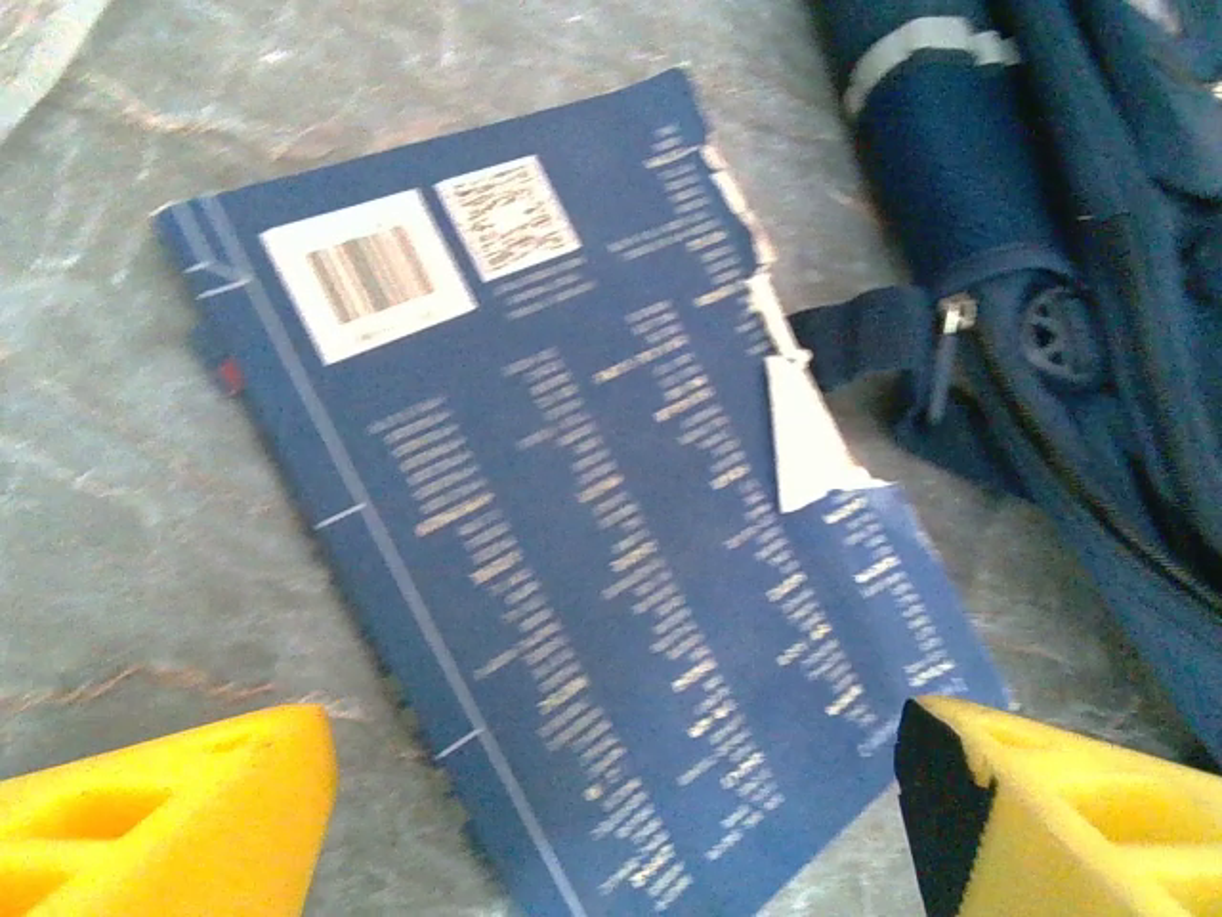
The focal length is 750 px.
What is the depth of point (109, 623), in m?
0.13
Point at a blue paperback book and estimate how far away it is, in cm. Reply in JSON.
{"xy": [573, 535], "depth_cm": 16.1}
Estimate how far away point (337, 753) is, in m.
0.14
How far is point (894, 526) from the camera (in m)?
0.19
